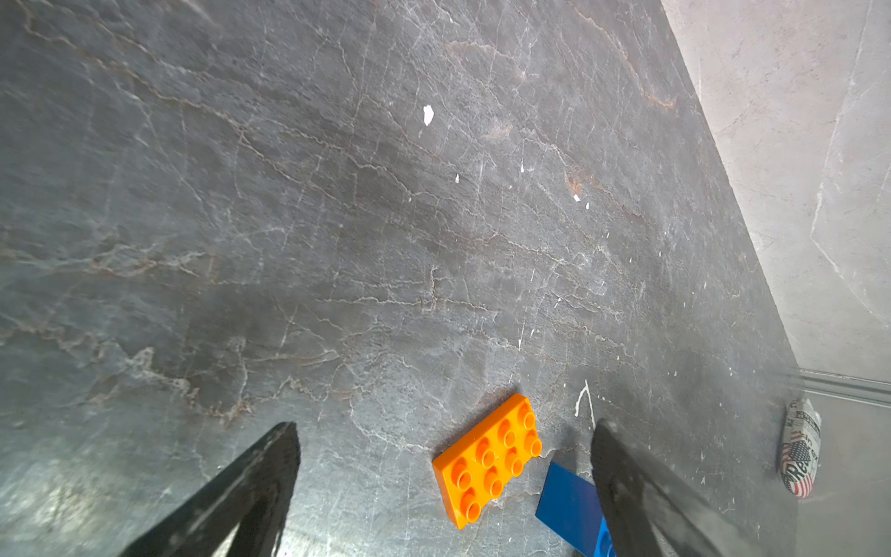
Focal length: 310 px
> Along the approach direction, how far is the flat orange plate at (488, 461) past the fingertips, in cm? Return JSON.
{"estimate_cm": 3.8}
